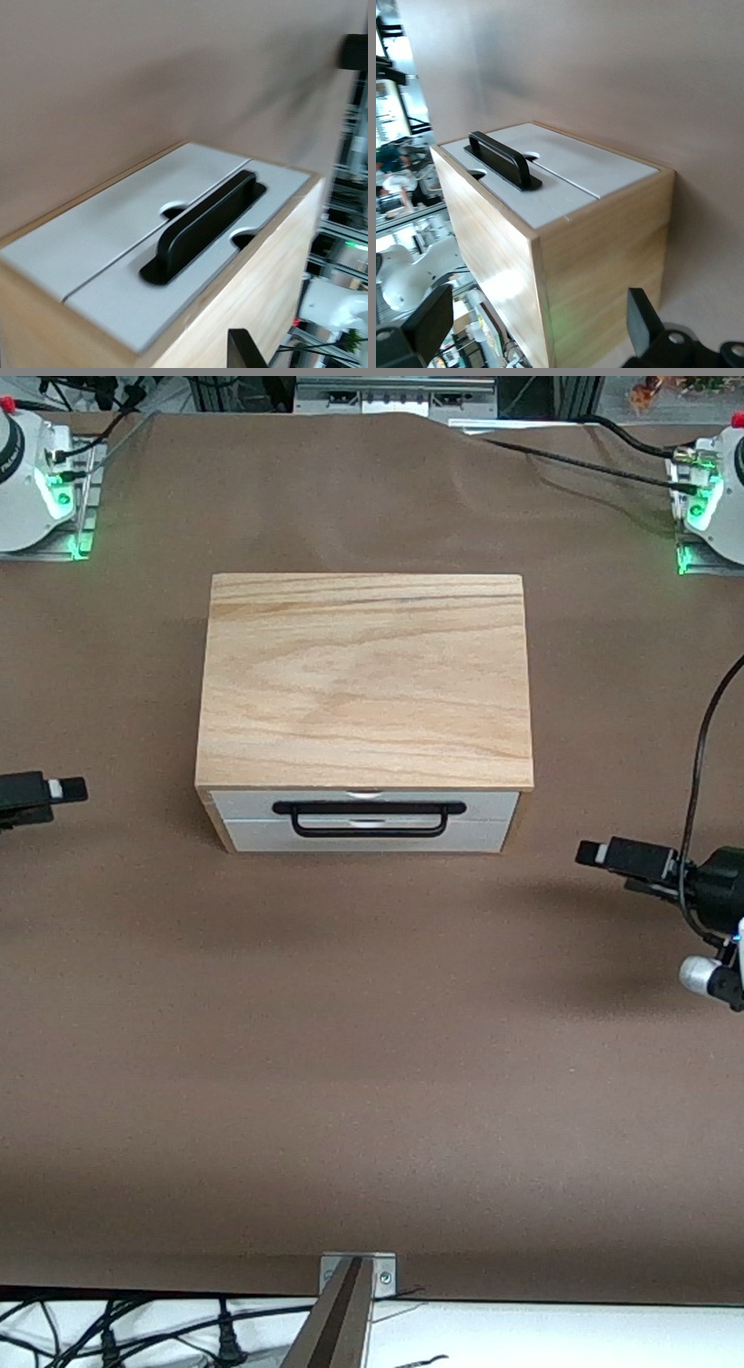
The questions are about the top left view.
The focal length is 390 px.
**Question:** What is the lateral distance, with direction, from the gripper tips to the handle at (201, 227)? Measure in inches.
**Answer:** right: 2.6

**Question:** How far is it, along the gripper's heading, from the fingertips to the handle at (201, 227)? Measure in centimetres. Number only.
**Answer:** 19.0

